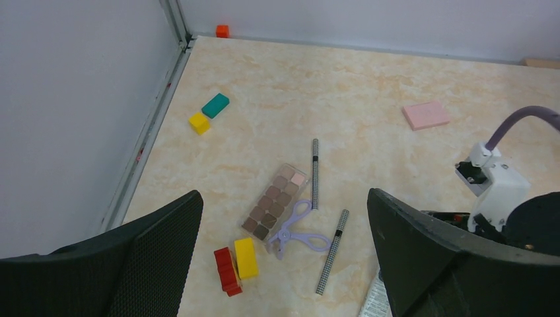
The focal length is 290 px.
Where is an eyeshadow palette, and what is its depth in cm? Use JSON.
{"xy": [271, 208], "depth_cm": 44.2}
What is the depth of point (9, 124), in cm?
31.2
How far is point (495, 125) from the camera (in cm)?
53.3
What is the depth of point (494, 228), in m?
0.27
